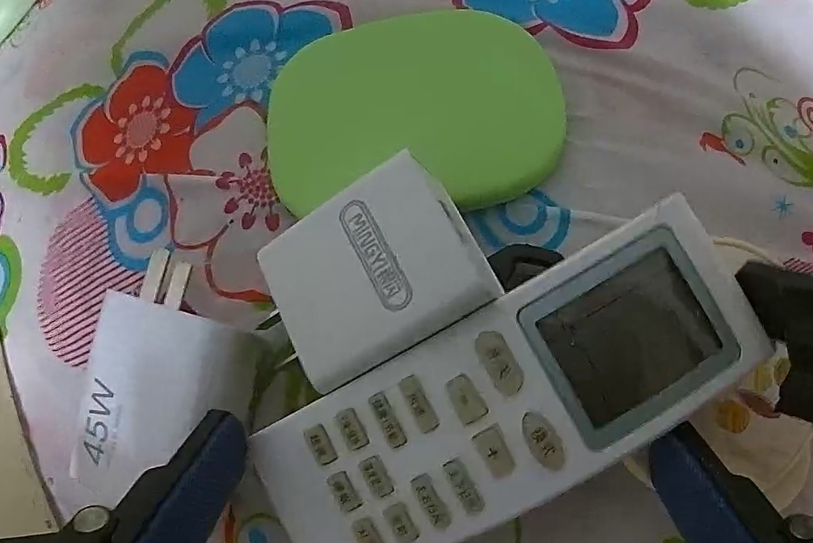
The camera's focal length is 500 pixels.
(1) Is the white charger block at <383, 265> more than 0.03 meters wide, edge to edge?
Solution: yes
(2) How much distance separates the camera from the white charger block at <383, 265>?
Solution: Roughly 10.6 centimeters.
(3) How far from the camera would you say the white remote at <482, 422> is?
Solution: The white remote at <482, 422> sits about 9.9 centimeters away.
